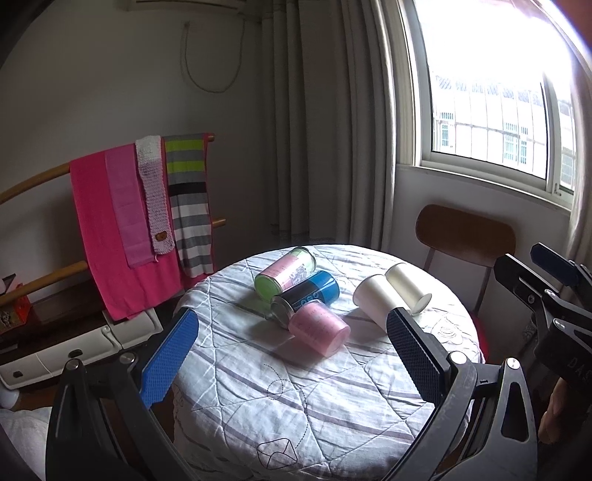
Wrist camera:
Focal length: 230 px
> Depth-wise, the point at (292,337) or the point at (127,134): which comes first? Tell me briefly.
the point at (292,337)
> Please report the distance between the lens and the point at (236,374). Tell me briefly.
That's 263 millimetres.
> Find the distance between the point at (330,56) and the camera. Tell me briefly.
I'd say 846 millimetres.
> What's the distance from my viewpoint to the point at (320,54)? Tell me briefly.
Roughly 870 millimetres from the viewpoint.
